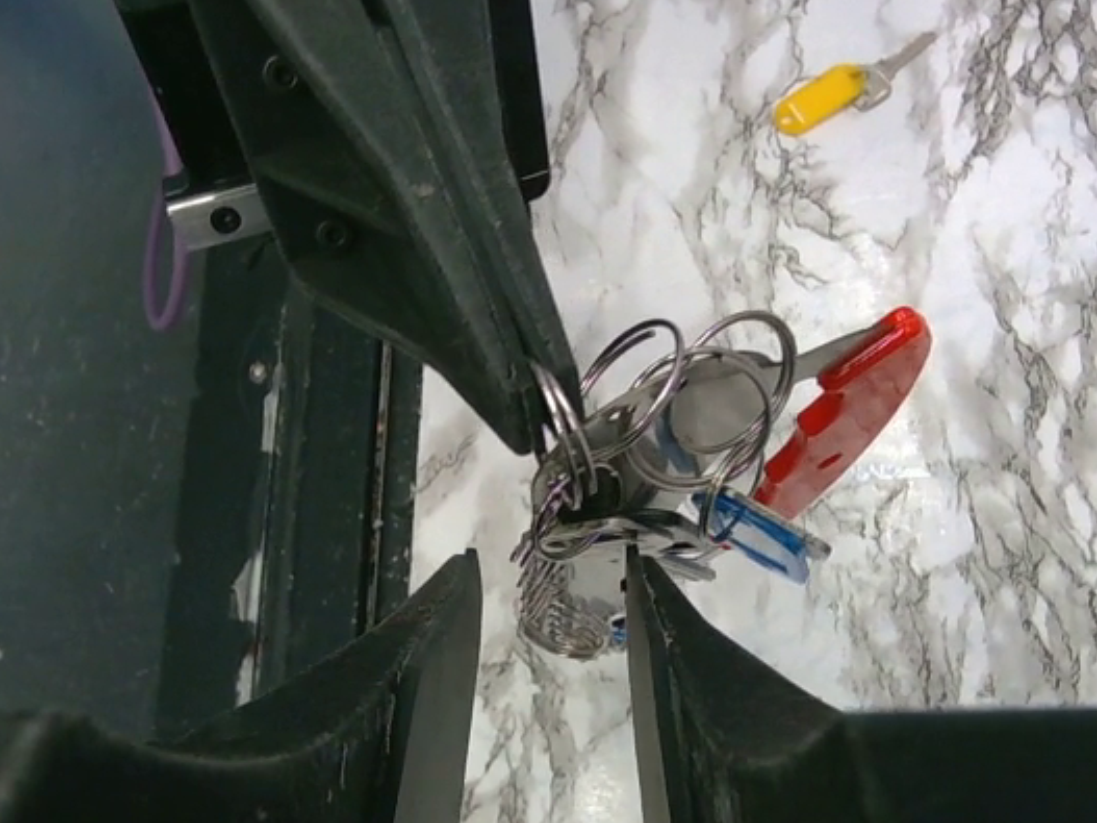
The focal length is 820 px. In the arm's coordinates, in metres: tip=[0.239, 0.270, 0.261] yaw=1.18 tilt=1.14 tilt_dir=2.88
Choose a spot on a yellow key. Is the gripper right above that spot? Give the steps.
Yellow key: at (837, 88)
Spot straight below the gripper: (552, 575)
Error right in the picture ≈ 0.078 m
Error up in the picture ≈ 0.272 m
Picture right, in the arm's axes = (cos(yaw), sin(yaw)) = (cos(1.18), sin(1.18)) = (0.381, 0.925)
Picture up, in the arm's axes = (-sin(yaw), cos(yaw)) = (-0.925, 0.381)
Move = error right × picture right + error up × picture up = 0.078 × (0.381, 0.925) + 0.272 × (-0.925, 0.381) = (-0.222, 0.176) m
New position = tip + move = (0.239, 0.270) + (-0.222, 0.176) = (0.017, 0.446) m
Distance to move = √((-0.222)² + 0.176²) = 0.283 m
Lined up (within 0.02 m)? 0.283 ≥ 0.02, so no
